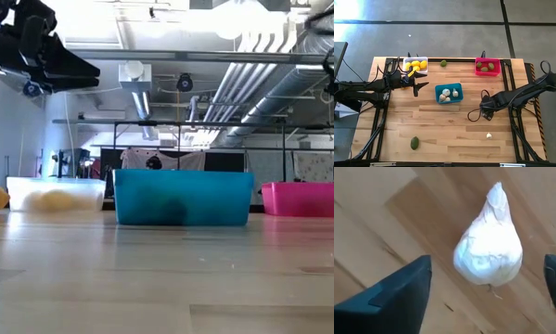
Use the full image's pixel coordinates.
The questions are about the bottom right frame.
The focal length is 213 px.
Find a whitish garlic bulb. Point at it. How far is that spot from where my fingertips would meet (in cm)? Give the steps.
Where the fingertips would meet: pixel (492, 263), depth: about 10.9 cm
Whitish garlic bulb: pixel (488, 250), depth: about 12.4 cm
Ahead = object depth - fingertip depth = 12.4 - 10.9 = 1.5 cm
Right of the fingertips: about -0.1 cm
Down from the fingertips: about -0.5 cm
Straight-line distance = sqrt(ahead^2 + right^2 + down^2) = sqrt(1.5^2 + (-0.1)^2 + (-0.5)^2) = 1.6 cm
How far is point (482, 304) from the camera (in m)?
0.178
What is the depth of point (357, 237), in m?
0.155
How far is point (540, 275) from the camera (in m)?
0.174
